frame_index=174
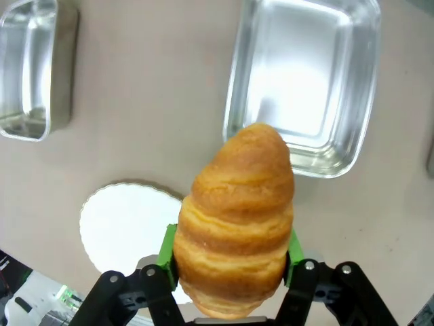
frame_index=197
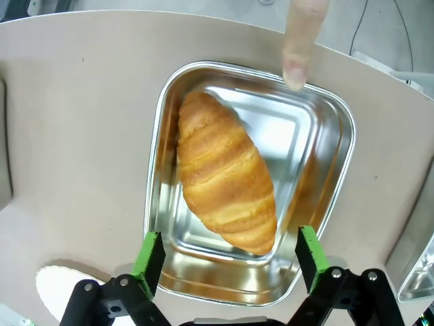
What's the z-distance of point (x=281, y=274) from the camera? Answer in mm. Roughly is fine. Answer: Depth: 209 millimeters.
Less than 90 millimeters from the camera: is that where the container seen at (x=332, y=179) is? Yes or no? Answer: No
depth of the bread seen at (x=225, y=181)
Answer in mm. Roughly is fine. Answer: I'd estimate 165 millimeters.
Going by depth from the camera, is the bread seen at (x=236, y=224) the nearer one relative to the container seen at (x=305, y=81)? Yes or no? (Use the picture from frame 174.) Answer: Yes
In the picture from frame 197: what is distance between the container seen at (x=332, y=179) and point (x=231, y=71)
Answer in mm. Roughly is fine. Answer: 100 millimeters
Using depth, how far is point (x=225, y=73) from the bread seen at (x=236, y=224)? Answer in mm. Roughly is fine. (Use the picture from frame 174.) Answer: My estimate is 193 millimeters.
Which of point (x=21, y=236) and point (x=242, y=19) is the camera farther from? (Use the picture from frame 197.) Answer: Point (x=242, y=19) is the more distant one.
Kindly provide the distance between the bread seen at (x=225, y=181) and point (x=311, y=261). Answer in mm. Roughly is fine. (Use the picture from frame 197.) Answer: approx 80 millimeters
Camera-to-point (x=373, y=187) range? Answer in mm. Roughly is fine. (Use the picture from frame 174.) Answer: I'd estimate 264 millimeters.
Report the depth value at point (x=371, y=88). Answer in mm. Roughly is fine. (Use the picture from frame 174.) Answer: It's about 180 millimeters away.
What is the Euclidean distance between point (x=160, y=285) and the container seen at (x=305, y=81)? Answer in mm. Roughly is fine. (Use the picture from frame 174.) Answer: Roughly 231 millimeters in a straight line.
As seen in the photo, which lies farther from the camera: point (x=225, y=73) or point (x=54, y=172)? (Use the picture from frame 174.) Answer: point (x=54, y=172)
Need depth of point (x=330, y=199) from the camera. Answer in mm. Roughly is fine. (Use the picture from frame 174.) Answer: The camera is 278 millimeters from point (x=330, y=199).
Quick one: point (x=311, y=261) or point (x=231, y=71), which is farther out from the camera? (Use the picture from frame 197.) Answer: Point (x=231, y=71) lies farther out.
